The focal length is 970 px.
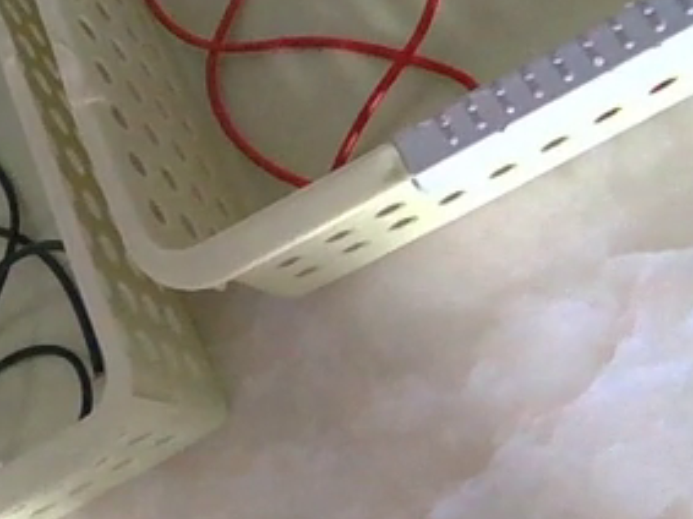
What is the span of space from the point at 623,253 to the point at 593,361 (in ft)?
0.10

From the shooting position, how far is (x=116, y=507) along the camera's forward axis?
11.61 inches

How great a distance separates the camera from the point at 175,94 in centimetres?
30.1

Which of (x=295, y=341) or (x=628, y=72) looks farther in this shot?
(x=295, y=341)

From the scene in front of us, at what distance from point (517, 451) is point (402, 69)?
0.12m

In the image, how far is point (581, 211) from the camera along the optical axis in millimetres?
276

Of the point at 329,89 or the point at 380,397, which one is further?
the point at 329,89

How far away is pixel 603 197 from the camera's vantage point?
276mm

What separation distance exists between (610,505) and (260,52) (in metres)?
0.17

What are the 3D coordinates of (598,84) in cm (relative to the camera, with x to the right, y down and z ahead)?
(4.9, -3.5, 20.0)

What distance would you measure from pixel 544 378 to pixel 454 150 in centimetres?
9.1

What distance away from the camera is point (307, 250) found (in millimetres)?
251

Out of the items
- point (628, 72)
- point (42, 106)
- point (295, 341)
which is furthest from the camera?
point (295, 341)

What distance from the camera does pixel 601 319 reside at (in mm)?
269

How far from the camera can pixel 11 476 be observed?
0.21 m

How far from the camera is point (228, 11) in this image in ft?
1.03

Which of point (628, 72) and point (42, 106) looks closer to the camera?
point (628, 72)

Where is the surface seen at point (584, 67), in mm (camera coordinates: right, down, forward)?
(46, -38, 198)

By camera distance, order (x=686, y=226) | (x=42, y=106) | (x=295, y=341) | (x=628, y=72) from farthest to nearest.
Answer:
(x=295, y=341) > (x=686, y=226) > (x=42, y=106) > (x=628, y=72)

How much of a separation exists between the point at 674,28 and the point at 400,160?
58mm

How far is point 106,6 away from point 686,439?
0.20 meters

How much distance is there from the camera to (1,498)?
21.3 centimetres

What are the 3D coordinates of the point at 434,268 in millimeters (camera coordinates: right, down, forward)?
(24, 2, 284)
